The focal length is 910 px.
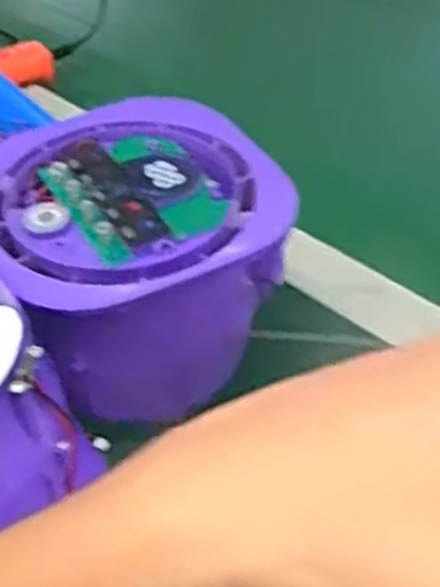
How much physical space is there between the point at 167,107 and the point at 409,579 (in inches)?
13.44

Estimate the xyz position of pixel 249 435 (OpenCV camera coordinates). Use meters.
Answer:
(0.006, 0.030, 0.192)

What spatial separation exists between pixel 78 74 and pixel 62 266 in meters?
0.35

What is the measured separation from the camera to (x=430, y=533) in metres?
0.17

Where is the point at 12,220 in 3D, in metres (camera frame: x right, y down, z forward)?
(-0.095, -0.033, 0.405)

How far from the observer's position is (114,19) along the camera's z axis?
102.9cm

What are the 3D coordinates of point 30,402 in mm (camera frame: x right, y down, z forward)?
(-72, 41, 339)

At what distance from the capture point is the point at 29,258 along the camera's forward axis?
39.2 centimetres

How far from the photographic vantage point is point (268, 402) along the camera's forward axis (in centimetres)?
20.0

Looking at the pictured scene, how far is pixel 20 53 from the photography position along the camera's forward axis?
26.42 inches

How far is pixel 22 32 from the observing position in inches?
39.76

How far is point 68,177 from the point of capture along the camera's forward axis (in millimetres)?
417

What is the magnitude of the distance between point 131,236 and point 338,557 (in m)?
0.24

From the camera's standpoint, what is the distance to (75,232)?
39.5 centimetres

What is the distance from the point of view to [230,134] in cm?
45.1
